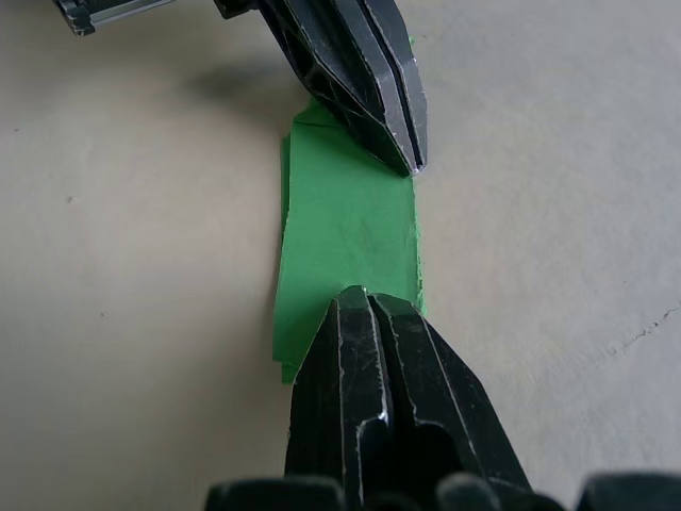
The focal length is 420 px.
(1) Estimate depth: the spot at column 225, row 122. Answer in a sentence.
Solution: The spot at column 225, row 122 sits about 131 millimeters away.
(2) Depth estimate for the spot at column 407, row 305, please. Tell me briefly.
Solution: 93 millimeters.
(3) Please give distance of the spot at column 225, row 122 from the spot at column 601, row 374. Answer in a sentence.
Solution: The distance is about 127 millimeters.
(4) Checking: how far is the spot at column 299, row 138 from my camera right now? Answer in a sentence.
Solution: The camera is 130 millimeters from the spot at column 299, row 138.
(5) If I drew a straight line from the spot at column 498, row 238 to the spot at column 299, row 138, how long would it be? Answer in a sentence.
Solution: The distance is about 67 millimeters.
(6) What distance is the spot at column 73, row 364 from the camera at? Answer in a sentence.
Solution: It's 100 millimeters away.
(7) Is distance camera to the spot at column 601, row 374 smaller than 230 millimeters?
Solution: Yes
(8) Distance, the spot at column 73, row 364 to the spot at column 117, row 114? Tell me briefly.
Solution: roughly 78 millimeters
